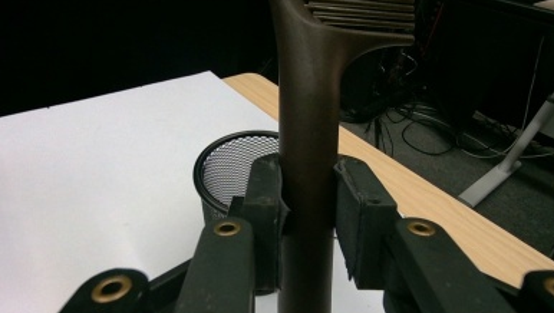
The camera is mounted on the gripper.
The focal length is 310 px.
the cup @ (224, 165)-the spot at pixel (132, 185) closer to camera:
cup @ (224, 165)
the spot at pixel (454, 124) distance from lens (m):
1.549
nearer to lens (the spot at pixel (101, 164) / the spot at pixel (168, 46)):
spot at pixel (101, 164)
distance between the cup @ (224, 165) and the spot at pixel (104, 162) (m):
0.186
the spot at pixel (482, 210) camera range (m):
1.239
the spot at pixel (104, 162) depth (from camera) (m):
0.346
